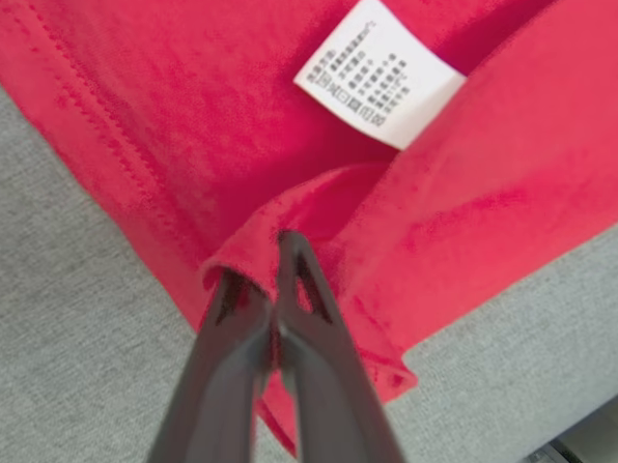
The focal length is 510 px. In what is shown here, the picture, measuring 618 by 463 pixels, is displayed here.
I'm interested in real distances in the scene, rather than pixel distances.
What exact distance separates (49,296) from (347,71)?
92mm

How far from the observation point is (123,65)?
0.369 feet

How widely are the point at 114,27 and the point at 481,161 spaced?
0.313ft

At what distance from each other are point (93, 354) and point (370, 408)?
0.097 meters

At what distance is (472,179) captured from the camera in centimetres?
13.6

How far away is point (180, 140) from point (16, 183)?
40 mm

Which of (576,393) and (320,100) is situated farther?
(576,393)

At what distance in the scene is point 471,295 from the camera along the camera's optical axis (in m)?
0.159

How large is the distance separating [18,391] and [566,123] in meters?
0.162

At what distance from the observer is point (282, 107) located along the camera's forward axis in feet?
0.410

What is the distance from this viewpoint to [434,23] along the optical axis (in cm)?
12.6

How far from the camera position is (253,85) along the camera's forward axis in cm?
12.1

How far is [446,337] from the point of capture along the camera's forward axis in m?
0.175

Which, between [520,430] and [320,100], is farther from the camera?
[520,430]

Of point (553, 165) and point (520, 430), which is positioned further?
point (520, 430)

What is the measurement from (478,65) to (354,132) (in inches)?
1.47

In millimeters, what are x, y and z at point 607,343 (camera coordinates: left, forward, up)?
(-114, 206, -43)

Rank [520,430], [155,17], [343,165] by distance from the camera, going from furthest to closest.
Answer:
[520,430], [343,165], [155,17]

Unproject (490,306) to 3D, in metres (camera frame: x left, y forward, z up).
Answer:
(-0.060, 0.176, -0.024)

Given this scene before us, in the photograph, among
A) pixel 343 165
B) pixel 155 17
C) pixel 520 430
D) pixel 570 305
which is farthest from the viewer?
pixel 520 430

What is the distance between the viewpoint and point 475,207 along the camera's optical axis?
14.4 cm

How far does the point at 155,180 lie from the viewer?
12.3 cm

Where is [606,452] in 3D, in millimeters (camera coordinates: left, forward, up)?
(-227, 417, -169)
